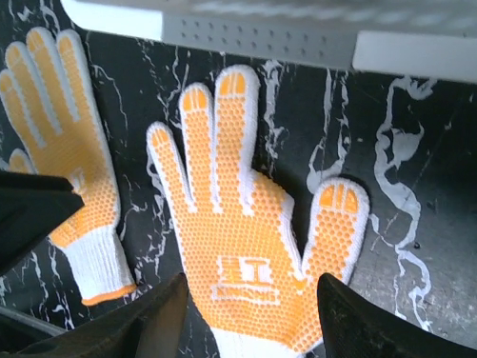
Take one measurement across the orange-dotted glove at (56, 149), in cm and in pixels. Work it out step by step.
Real size ≈ 23.4 cm
Edge pixels: (28, 35), (96, 303)
Size in the image = sqrt((96 - 28)^2 + (303 - 35)^2) = 276 px
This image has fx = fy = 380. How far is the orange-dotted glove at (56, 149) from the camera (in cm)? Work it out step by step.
Depth = focal length * real size / size in the image = 380 * 23.4 / 276 = 32.2 cm
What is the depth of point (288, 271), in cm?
23.6
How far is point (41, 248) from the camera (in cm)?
38.8
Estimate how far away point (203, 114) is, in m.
0.239
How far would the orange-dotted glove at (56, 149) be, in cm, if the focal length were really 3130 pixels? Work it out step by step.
Depth = focal length * real size / size in the image = 3130 * 23.4 / 276 = 265.4 cm
